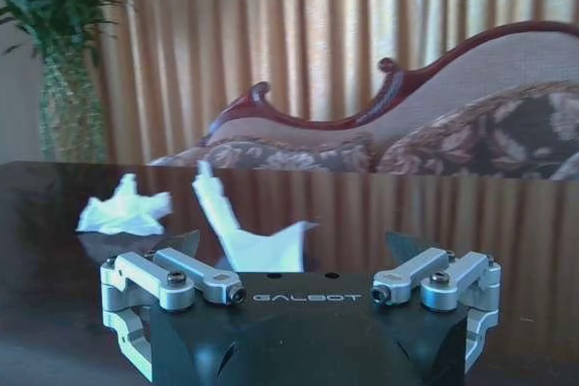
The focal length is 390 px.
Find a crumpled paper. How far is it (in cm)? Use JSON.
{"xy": [122, 211], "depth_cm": 37.3}
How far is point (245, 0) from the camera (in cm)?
230.4
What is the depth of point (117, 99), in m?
2.685
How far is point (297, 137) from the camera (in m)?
1.701
